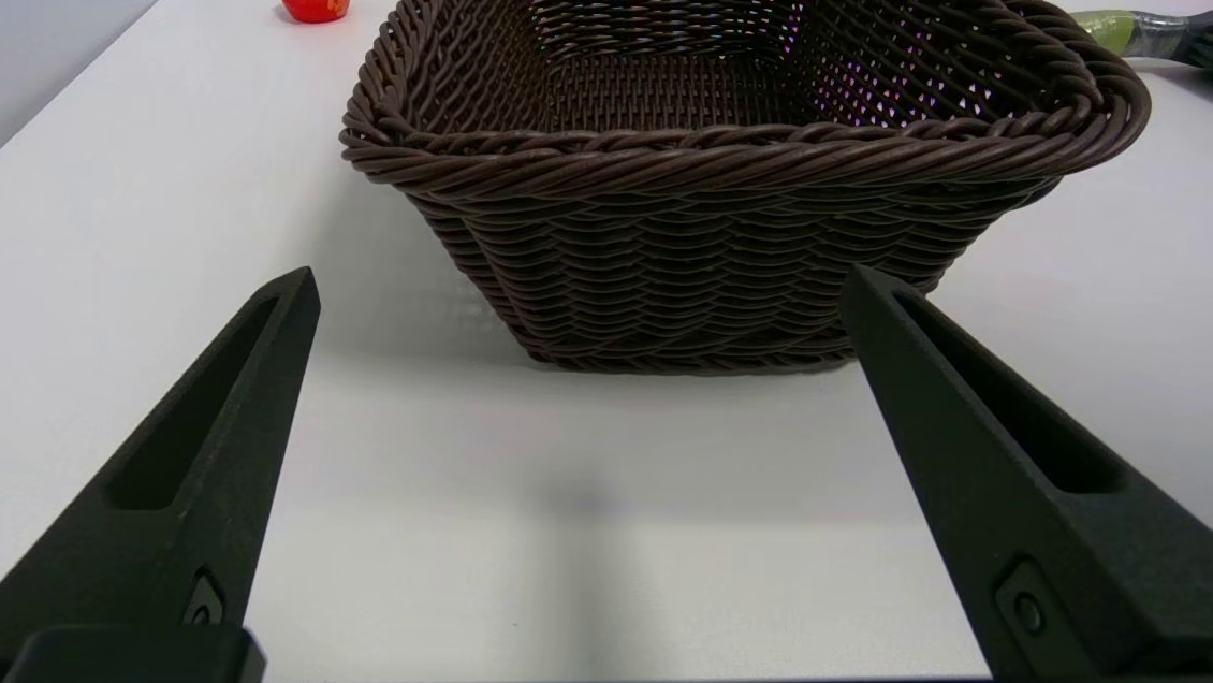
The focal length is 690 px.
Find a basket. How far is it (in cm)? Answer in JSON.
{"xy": [614, 166], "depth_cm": 15.4}
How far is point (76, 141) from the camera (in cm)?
38.9
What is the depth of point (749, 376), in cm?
23.9
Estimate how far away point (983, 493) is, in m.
0.081
